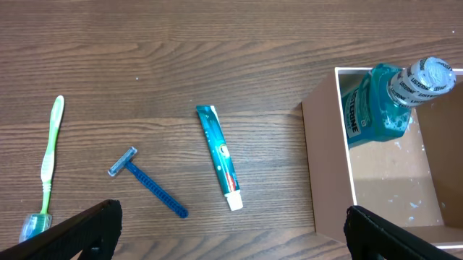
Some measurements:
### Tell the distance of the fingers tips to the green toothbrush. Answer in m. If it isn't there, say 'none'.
0.311

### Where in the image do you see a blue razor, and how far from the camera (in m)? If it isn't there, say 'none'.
<156, 189>, 0.299m

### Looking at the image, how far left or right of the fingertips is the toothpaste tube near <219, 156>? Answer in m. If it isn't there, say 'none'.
left: 0.016

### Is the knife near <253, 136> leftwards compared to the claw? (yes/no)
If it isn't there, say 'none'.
none

